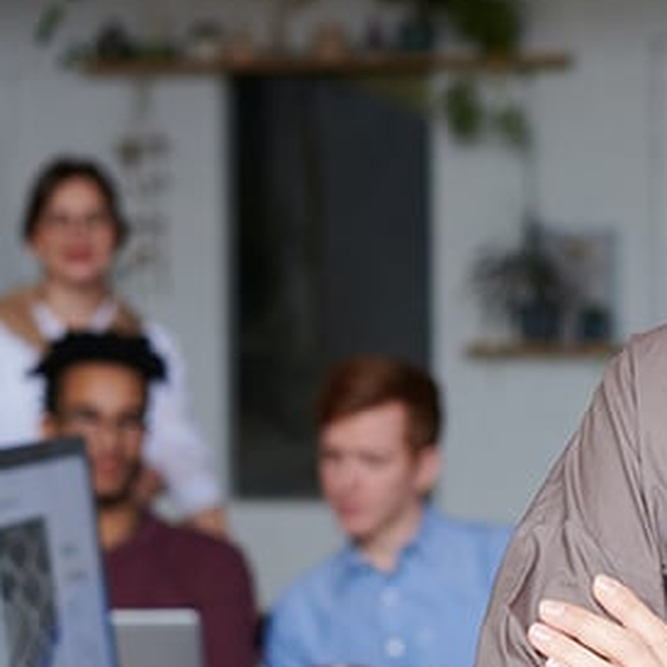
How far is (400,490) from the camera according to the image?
3.67 meters

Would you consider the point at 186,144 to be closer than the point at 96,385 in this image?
No

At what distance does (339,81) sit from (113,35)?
29.8 inches

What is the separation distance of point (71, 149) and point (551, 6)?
5.61 feet

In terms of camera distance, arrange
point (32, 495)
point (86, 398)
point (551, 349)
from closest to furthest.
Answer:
point (32, 495) < point (86, 398) < point (551, 349)

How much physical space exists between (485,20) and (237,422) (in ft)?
5.24

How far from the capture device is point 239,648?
373cm

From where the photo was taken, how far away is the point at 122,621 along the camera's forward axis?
316cm

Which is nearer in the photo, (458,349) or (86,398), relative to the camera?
(86,398)

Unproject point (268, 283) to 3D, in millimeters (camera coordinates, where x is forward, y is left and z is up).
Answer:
(7558, 216, 168)

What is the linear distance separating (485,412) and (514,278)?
0.46m

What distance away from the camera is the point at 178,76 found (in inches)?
295

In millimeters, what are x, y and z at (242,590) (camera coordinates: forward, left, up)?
(3796, 155, -435)

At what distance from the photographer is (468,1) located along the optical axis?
7090 millimetres

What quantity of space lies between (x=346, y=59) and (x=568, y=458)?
578 cm

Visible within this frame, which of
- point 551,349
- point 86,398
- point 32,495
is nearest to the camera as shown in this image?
point 32,495

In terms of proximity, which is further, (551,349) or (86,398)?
(551,349)

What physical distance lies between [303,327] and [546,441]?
3.08 ft

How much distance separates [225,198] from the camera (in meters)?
7.48

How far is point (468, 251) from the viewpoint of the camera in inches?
284

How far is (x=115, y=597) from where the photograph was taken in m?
3.70

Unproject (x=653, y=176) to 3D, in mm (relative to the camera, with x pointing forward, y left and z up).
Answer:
(7075, -1018, 500)

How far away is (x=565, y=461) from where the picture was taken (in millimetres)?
1495
